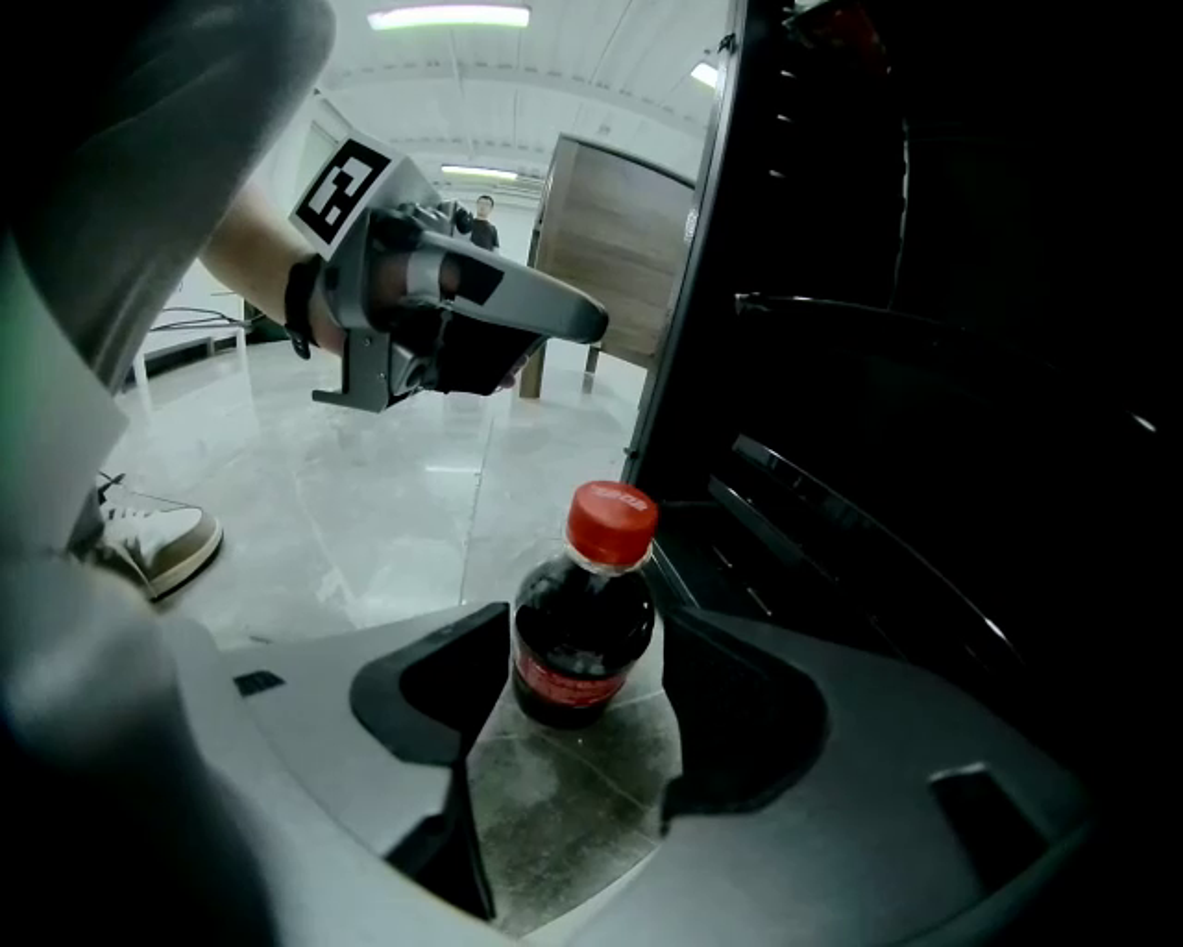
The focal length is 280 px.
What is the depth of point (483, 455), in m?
0.45
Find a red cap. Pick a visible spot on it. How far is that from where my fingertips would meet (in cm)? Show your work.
Where the fingertips would meet: at (568, 600), depth ≈ 10.7 cm
Red cap: at (610, 524), depth ≈ 9.0 cm
Ahead = object depth - fingertip depth = 9.0 - 10.7 = -1.7 cm
Right of the fingertips ≈ 1.5 cm
Down from the fingertips ≈ -3.5 cm
Total distance = √(ahead² + right² + down²) = √((-1.7)² + 1.5² + (-3.5)²) = 4.2 cm
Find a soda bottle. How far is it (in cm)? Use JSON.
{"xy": [577, 653], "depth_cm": 8.8}
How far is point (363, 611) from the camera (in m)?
0.18
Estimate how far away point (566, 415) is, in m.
0.75
